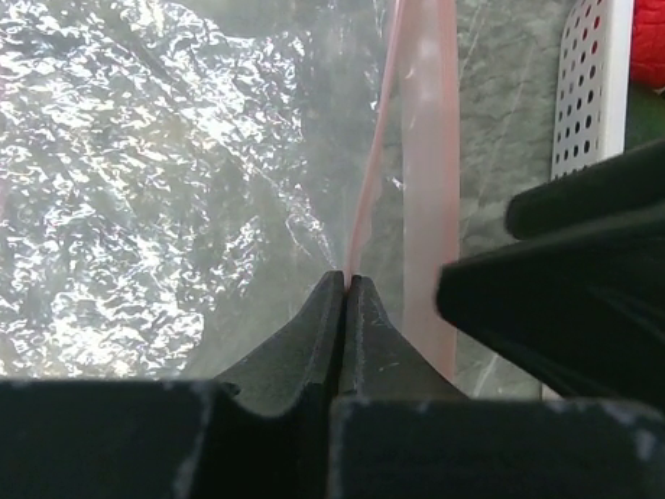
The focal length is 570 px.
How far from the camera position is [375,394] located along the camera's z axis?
7.5 centimetres

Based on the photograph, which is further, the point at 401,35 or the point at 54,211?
the point at 401,35

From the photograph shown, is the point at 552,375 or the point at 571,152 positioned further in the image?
the point at 571,152

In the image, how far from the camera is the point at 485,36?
294 mm

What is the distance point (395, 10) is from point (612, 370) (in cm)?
23.3

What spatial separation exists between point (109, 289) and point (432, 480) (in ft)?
0.88

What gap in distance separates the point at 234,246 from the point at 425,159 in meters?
0.11

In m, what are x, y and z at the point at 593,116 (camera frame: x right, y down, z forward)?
(0.116, -0.059, 0.241)

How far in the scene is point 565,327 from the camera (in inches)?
4.32

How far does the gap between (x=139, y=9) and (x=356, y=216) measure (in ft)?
0.47

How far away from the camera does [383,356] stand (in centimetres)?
9.2

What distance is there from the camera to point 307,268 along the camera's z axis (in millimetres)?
288

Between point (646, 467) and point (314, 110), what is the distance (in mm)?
267

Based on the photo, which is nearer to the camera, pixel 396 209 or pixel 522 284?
pixel 522 284

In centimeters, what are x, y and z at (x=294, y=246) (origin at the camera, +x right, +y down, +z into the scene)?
(-1.9, -0.2, 28.6)

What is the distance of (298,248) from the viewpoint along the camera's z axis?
0.29m

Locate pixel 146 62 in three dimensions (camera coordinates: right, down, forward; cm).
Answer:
(-8.8, -8.8, 26.9)

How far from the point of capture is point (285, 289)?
287 millimetres

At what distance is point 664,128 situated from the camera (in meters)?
0.25

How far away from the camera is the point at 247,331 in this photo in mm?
285

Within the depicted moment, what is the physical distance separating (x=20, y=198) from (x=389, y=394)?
0.804 feet

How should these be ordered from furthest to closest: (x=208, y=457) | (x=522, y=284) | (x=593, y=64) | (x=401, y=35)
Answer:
(x=401, y=35) > (x=593, y=64) > (x=522, y=284) > (x=208, y=457)

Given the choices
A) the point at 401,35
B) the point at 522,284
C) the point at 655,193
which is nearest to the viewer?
the point at 522,284
